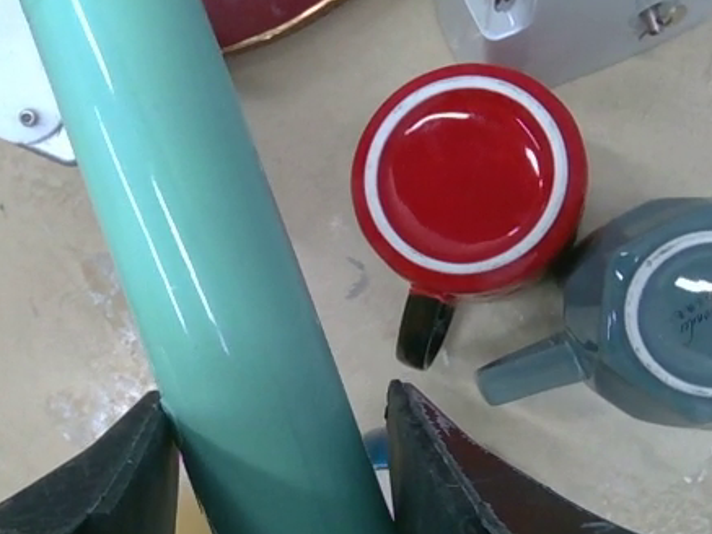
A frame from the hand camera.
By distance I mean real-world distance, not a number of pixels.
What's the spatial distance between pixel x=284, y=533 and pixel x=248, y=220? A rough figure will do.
Roughly 2 in

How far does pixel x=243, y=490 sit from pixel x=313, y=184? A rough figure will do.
Roughly 10 in

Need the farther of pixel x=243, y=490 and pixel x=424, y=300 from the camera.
Pixel x=424, y=300

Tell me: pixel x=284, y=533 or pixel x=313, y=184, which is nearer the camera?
Pixel x=284, y=533

